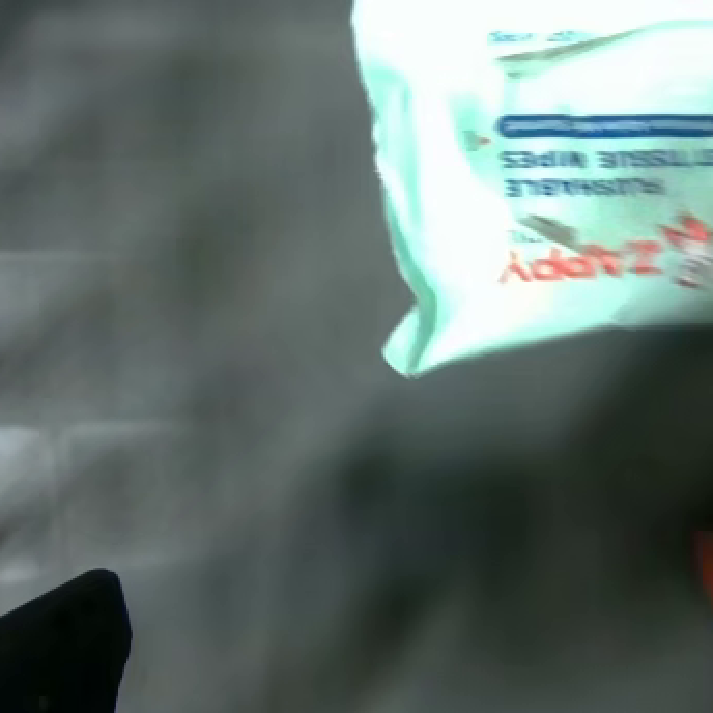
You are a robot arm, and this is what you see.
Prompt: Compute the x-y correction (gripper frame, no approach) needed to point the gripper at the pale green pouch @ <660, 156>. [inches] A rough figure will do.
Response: Right by 2 inches; up by 2 inches

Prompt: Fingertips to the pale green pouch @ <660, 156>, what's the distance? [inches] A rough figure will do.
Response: About 4 inches

